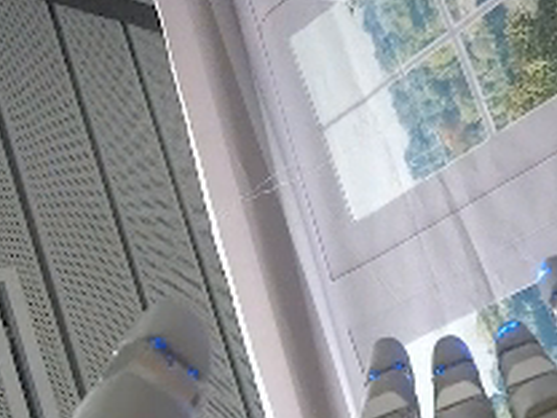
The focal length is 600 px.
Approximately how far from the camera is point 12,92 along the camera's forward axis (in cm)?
156.4

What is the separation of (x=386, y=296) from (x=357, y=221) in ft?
0.296

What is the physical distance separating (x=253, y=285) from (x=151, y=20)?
1.354 metres

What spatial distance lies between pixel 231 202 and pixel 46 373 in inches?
28.14

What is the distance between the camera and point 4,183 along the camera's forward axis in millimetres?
1454

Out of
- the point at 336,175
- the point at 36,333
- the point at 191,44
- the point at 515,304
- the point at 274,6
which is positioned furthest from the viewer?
the point at 36,333

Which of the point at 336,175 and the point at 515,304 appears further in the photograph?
the point at 336,175

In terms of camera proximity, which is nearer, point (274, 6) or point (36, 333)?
point (274, 6)

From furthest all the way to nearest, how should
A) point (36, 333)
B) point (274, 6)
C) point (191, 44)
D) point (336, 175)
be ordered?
point (36, 333), point (191, 44), point (274, 6), point (336, 175)

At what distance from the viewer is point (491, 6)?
611 millimetres

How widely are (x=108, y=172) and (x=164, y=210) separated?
0.503 feet

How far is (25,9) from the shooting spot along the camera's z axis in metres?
1.686

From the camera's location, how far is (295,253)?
2.532 feet

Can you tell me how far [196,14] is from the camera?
0.884m

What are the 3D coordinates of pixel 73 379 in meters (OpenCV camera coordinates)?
(-0.398, 0.328, 1.358)

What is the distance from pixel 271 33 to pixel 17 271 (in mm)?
825

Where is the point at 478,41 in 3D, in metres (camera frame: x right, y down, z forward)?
(0.210, -0.162, 0.619)

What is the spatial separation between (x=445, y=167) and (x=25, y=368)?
99.0cm

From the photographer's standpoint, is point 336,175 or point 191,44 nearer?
point 336,175

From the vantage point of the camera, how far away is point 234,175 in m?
0.817

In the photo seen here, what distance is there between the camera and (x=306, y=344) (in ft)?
2.444

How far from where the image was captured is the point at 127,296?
60.06 inches

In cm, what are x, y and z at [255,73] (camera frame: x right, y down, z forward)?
(-1.8, -15.6, 82.9)
